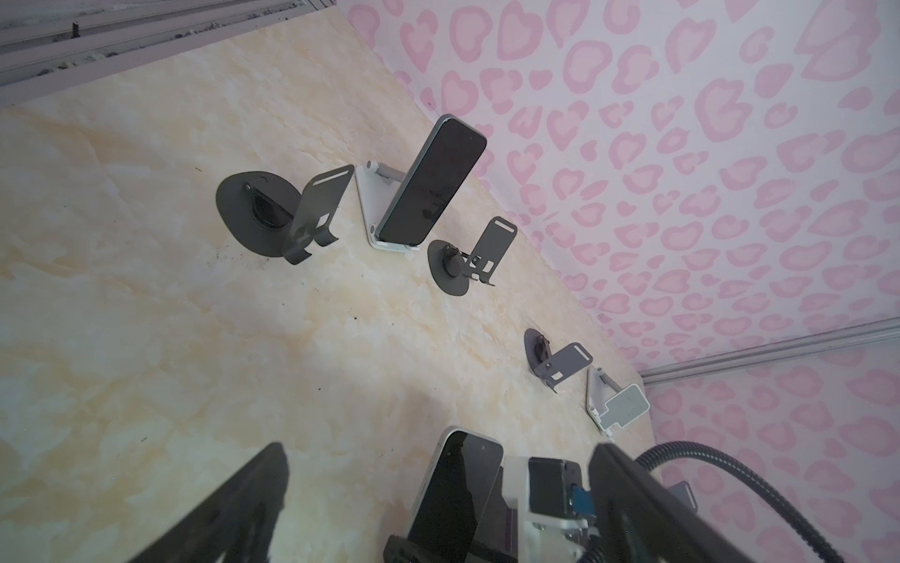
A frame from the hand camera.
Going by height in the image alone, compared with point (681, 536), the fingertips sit higher.
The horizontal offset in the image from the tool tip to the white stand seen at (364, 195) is 8 cm to the left.
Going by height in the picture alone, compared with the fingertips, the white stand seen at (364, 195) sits higher.
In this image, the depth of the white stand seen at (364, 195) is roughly 39 cm.
